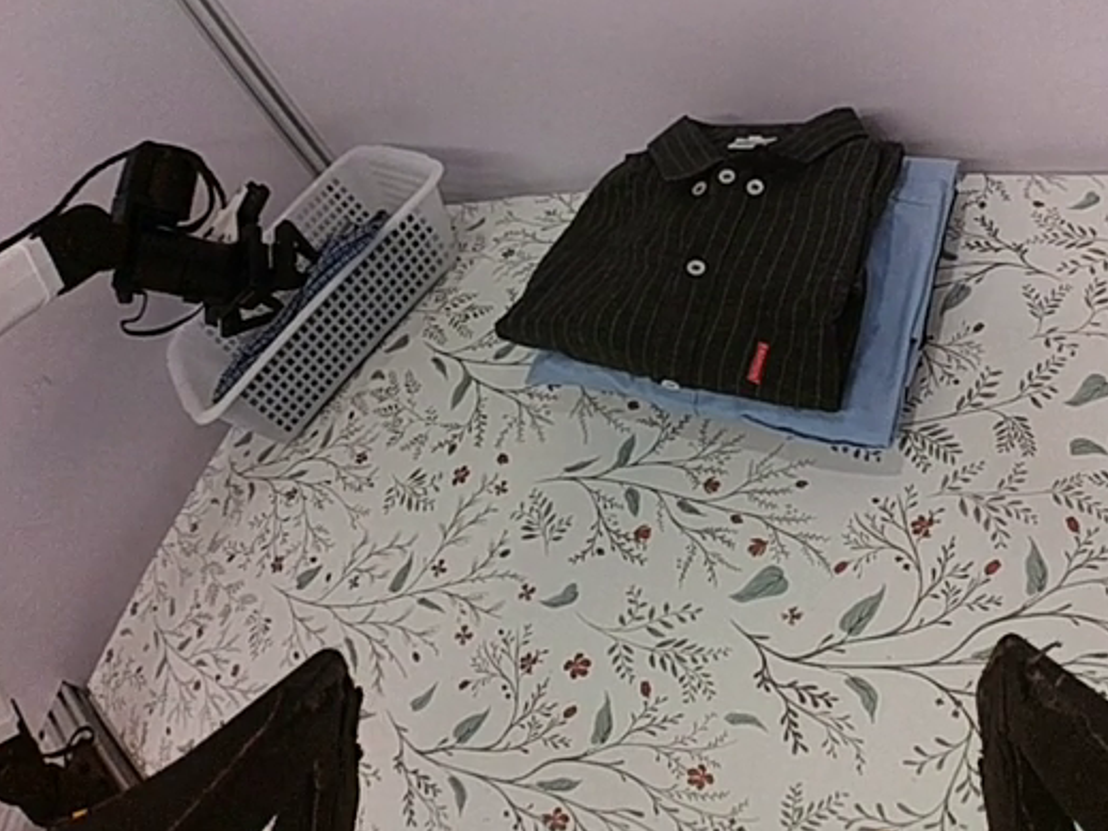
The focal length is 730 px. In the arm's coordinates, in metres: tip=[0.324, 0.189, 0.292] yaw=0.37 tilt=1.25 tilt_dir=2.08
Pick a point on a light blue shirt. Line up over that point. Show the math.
Light blue shirt: pixel (908, 238)
Where the gripper would land: (896, 814)
Offset right in the image ≈ 0.080 m
Offset up in the image ≈ 0.326 m
Image right, in the arm's axes = (cos(yaw), sin(yaw)) = (cos(0.37), sin(0.37)) = (0.932, 0.362)
Image up, in the arm's axes = (-sin(yaw), cos(yaw)) = (-0.362, 0.932)
Move = offset right × image right + offset up × image up = 0.080 × (0.932, 0.362) + 0.326 × (-0.362, 0.932) = (-0.043, 0.333) m
Target = tip + move = (0.324, 0.189) + (-0.043, 0.333) = (0.281, 0.522) m
Length of the move = √((-0.043)² + 0.333²) = 0.336 m
Lined up already (within 0.02 m)? 0.336 ≥ 0.02, so no
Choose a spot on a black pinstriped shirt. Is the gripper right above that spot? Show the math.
Black pinstriped shirt: pixel (705, 270)
Where the gripper would land: (896, 814)
Offset right in the image ≈ -0.048 m
Offset up in the image ≈ 0.311 m
Image right, in the arm's axes = (cos(yaw), sin(yaw)) = (cos(0.37), sin(0.37)) = (0.932, 0.362)
Image up, in the arm's axes = (-sin(yaw), cos(yaw)) = (-0.362, 0.932)
Move = offset right × image right + offset up × image up = -0.048 × (0.932, 0.362) + 0.311 × (-0.362, 0.932) = (-0.157, 0.272) m
Target = tip + move = (0.324, 0.189) + (-0.157, 0.272) = (0.167, 0.461) m
Length of the move = √((-0.157)² + 0.272²) = 0.314 m
Lined up (within 0.02 m)? 0.314 ≥ 0.02, so no
